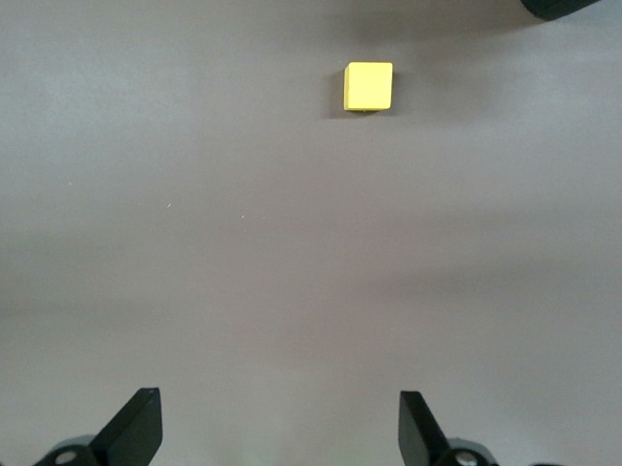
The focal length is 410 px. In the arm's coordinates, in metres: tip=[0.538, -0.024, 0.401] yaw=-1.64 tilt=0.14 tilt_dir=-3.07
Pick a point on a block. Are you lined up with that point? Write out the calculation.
Block: pixel (367, 79)
Spot straight below the gripper: (293, 223)
Error right in the image ~ 0.089 m
Error up in the image ~ 0.176 m
Image right, in the arm's axes = (cos(yaw), sin(yaw)) = (cos(-1.64), sin(-1.64)) = (-0.069, -0.998)
Image up, in the arm's axes = (-sin(yaw), cos(yaw)) = (0.998, -0.069)
Move = error right * image right + error up * image up = 0.089 * (-0.069, -0.998) + 0.176 * (0.998, -0.069) = (0.170, -0.101) m
Goal = tip + move = (0.538, -0.024) + (0.170, -0.101) = (0.708, -0.125) m
Distance to move = sqrt(0.170**2 + (-0.101)**2) = 0.198 m
Lined up (within 0.02 m)? 0.198 >= 0.02, so no
